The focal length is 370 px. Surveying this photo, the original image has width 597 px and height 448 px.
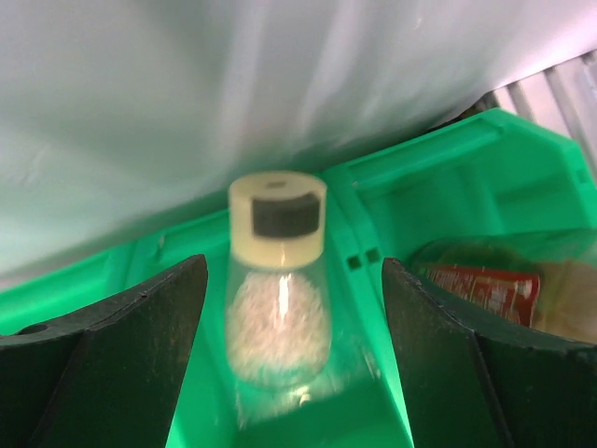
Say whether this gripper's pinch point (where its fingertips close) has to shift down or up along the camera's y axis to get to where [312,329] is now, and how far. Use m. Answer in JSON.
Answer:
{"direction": "down", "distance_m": 0.038}

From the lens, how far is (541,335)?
0.07 metres

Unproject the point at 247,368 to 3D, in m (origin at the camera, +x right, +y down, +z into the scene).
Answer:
(-0.032, 0.080, 0.200)

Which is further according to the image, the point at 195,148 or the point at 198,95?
the point at 195,148

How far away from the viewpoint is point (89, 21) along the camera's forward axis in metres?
0.07

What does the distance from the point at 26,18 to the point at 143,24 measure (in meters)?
0.02

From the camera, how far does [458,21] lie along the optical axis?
13.6 cm

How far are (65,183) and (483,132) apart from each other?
0.22m

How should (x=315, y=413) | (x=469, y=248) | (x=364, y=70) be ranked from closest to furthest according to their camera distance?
(x=364, y=70)
(x=469, y=248)
(x=315, y=413)

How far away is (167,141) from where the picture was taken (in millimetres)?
138

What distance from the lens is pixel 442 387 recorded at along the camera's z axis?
3.26 inches

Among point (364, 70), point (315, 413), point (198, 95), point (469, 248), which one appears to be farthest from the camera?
point (315, 413)

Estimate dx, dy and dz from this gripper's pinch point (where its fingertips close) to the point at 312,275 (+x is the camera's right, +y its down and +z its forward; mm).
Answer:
(9, 8, 32)

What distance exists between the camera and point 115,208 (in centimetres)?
18.6

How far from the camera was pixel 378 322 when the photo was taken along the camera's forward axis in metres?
0.18

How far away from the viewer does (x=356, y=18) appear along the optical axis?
10.9 cm

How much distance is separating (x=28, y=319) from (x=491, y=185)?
1.000ft

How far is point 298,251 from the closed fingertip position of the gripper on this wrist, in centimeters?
1.9

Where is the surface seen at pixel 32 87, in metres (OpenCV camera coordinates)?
(-0.064, -0.031, 0.084)

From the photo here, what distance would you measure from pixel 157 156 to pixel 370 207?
0.478 ft

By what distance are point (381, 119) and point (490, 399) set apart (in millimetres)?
182

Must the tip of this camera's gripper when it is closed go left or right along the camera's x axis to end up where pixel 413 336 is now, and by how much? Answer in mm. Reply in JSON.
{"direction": "right", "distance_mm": 36}

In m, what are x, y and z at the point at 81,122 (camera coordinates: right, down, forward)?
(-0.065, -0.029, 0.105)

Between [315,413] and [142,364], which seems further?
[315,413]

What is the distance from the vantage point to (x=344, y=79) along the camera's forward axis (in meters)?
0.15

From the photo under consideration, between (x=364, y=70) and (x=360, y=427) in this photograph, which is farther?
(x=360, y=427)

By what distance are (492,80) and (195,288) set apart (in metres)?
0.22
